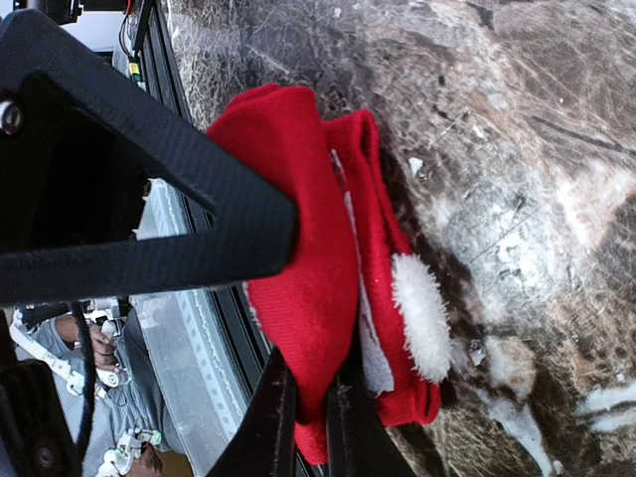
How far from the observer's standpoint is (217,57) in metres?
0.138

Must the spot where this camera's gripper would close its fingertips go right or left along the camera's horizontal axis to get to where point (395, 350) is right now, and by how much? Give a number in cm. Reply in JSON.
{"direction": "right", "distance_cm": 1.7}

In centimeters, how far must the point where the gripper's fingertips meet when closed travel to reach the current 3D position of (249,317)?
7.3

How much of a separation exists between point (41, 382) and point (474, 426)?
4.93 inches

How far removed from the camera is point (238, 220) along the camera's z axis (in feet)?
0.208

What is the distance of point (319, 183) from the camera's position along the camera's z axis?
0.067m

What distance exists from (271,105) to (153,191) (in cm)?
23.5

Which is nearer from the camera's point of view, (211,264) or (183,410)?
(211,264)

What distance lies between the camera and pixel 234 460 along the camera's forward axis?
42 mm

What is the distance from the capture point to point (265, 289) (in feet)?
0.233

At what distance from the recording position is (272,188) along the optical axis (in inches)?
2.57

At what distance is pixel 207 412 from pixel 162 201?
175mm

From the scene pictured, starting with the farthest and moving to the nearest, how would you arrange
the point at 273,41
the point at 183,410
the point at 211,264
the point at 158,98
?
the point at 183,410
the point at 158,98
the point at 273,41
the point at 211,264

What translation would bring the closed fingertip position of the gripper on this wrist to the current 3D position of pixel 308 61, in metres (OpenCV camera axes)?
(-0.001, -0.081, 0.008)

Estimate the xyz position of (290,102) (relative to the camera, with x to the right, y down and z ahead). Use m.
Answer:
(-0.004, -0.029, 0.067)

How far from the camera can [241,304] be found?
15.4 cm

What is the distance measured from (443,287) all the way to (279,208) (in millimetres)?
37

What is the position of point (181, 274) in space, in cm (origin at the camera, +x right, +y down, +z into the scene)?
(-2.3, 0.6, 6.0)

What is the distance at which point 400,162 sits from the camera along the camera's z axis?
71mm

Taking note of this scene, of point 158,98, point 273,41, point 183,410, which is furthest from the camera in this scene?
point 183,410

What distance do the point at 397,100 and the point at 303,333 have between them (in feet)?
0.173

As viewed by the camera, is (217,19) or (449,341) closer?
(449,341)

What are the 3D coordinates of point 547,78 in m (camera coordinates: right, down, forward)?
(0.039, -0.026, 0.042)

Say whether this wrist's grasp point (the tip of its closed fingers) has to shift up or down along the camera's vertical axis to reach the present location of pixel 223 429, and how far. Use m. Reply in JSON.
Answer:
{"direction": "down", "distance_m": 0.112}

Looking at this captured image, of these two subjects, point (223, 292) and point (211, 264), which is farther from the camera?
point (223, 292)

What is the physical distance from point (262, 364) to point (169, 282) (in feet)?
0.340

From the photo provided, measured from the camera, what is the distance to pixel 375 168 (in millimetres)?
70
